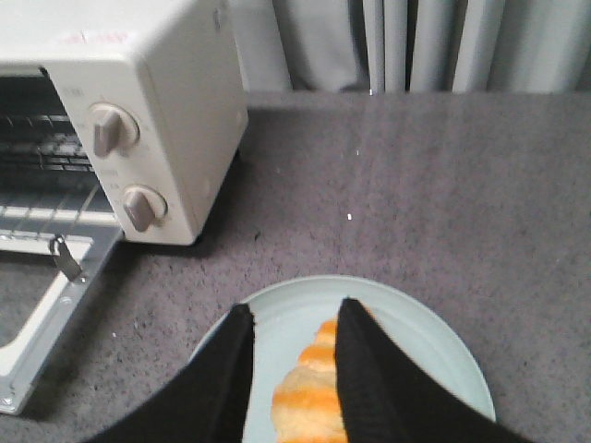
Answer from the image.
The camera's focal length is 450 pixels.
Question: Camera-to-point (x=161, y=325) range, in centimeters? A rough figure will do.
Answer: 37 cm

Question: Which sits further from the lens, point (x=395, y=270) or point (x=429, y=405)?
Answer: point (x=395, y=270)

Question: In terms of distance from the camera, does point (x=43, y=169) exceed point (x=51, y=281)? Answer yes or no.
Answer: yes

Question: What's the camera depth reading for point (x=259, y=327), in centimeters? A rough figure will do.
Answer: 35 cm

Question: Kindly provide the distance between point (x=259, y=327) and point (x=429, y=405). I need it in centimeters. A rough figure will do.
Answer: 29 cm

Question: distance from point (x=161, y=325) to point (x=43, y=169), in centimeters? A rough figure will do.
Answer: 24 cm

